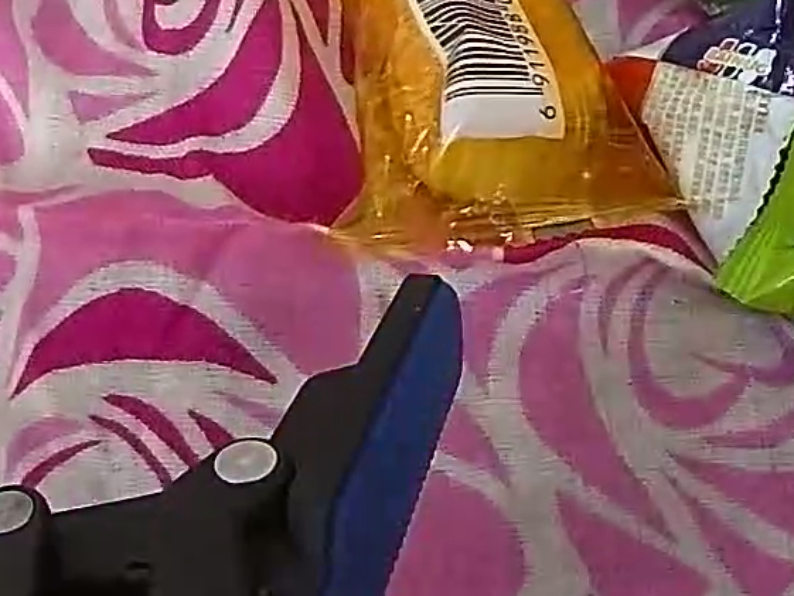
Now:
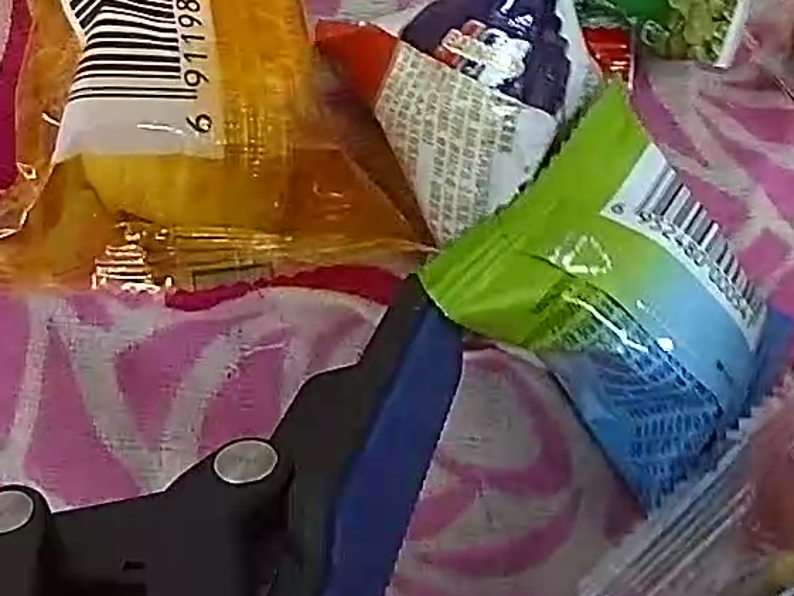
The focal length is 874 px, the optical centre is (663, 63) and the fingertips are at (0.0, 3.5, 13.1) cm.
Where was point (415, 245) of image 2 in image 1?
[682, 204]
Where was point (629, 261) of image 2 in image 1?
out of view
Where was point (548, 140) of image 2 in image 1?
out of view
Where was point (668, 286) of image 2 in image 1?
out of view
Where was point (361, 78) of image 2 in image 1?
[628, 91]
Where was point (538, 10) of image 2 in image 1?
[782, 26]
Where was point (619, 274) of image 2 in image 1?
out of view
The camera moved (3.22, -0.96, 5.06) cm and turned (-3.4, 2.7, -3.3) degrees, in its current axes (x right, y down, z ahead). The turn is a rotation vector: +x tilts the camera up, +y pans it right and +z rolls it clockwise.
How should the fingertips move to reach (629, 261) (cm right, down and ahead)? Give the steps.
Same point in image 1: out of view, so can't triangulate
Estimated depth ≈ 11.9 cm
Right of the camera = (x - centre x) · depth / focal length = (629 - 663) · 11.9 / 874 = -0.5 cm
Down from the camera = (y - centre y) · depth / focal length = (261 - 63) · 11.9 / 874 = 2.7 cm
Offset = (right, down, depth) - fingertips = (-0.5, 2.7, 11.9) - (0.0, 3.5, 13.1) = (-0.5, -0.8, -1.2) cm
Is that point where the fingertips would close? maybe
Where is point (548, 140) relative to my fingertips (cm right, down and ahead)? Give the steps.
Same point in image 1: out of view, so can't triangulate
Estimated depth ≈ 12.4 cm
Right of the camera = (x - centre x) · depth / focal length = (548 - 663) · 12.4 / 874 = -1.6 cm
Down from the camera = (y - centre y) · depth / focal length = (140 - 63) · 12.4 / 874 = 1.1 cm
Offset = (right, down, depth) - fingertips = (-1.6, 1.1, 12.4) - (0.0, 3.5, 13.1) = (-1.6, -2.4, -0.7) cm
Is that point where the fingertips would close? no
